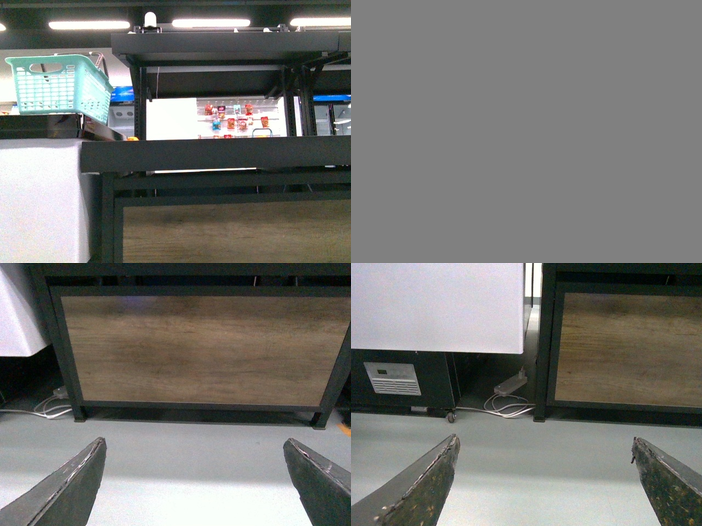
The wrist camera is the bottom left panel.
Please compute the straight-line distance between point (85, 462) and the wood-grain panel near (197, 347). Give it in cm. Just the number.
70.1
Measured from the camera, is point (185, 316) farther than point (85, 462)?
yes
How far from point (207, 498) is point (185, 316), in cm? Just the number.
56.6
